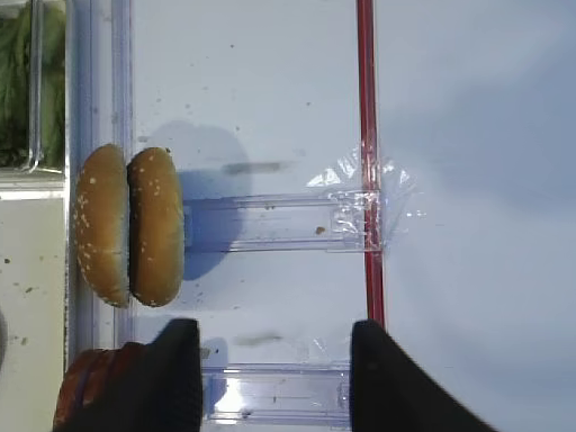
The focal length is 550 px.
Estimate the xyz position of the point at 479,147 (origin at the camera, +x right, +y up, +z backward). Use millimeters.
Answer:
(117, 42, -339)

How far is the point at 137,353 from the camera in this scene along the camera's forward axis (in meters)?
0.317

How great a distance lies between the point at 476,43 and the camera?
0.343 meters

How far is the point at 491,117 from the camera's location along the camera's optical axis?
33.9cm

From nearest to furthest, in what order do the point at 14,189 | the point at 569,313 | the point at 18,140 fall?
the point at 569,313
the point at 18,140
the point at 14,189

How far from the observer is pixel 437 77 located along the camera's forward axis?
0.345m

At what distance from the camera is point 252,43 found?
1.192 feet

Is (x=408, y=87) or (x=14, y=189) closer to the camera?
(x=408, y=87)

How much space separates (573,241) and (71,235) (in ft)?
1.009

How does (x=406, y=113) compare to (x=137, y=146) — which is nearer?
(x=406, y=113)

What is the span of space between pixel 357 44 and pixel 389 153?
74 mm

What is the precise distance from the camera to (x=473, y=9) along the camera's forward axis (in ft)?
1.130

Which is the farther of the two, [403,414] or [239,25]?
[239,25]

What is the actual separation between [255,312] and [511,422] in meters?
0.165

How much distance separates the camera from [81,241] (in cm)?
28.1

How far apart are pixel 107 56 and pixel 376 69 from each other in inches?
7.22

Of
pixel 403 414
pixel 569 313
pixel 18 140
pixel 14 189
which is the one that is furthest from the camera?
pixel 14 189

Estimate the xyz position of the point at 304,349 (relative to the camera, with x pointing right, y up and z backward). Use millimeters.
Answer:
(10, -84, -348)

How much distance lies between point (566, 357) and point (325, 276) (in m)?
0.146

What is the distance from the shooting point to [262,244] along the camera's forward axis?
1.165ft

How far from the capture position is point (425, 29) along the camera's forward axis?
34.8cm

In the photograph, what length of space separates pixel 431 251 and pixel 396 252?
0.021 m

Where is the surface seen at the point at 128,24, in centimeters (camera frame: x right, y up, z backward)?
(-11.0, 13.2, -37.7)
